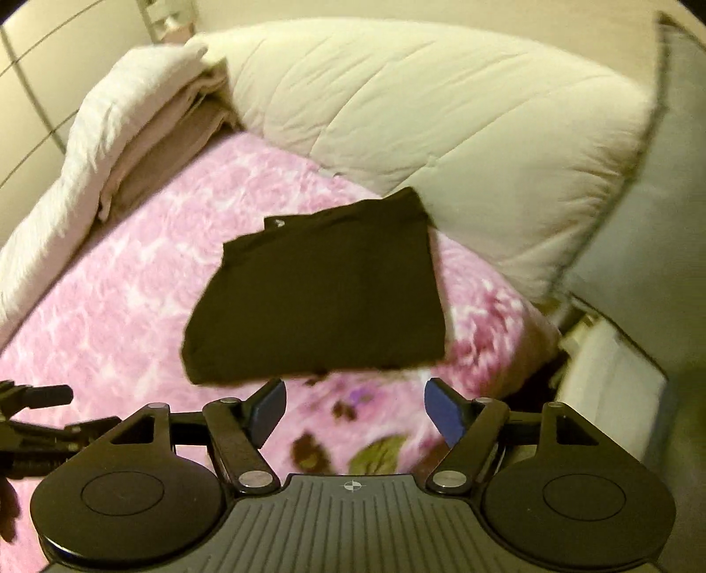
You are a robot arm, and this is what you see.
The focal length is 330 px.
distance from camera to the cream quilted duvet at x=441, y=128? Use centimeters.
Roughly 33.8 cm from the viewpoint.
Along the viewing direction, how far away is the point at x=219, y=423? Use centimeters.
Estimated at 7.9 cm.
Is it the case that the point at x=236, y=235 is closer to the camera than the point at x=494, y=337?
No.
